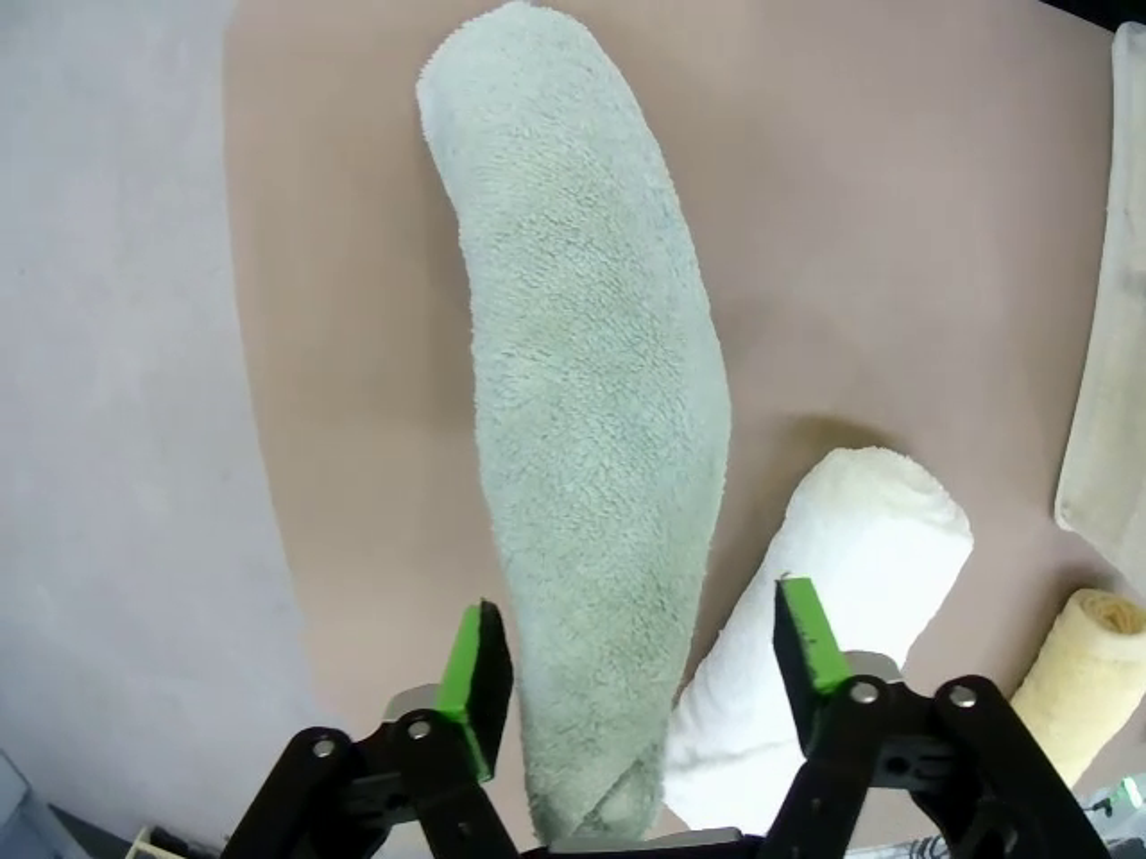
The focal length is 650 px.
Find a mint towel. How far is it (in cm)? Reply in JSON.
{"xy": [598, 367], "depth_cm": 13.7}
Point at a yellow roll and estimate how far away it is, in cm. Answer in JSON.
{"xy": [1084, 688], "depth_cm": 27.0}
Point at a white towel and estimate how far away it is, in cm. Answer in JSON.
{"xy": [872, 528], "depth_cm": 22.4}
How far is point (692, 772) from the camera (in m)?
0.291
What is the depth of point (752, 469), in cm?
29.3
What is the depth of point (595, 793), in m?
0.102
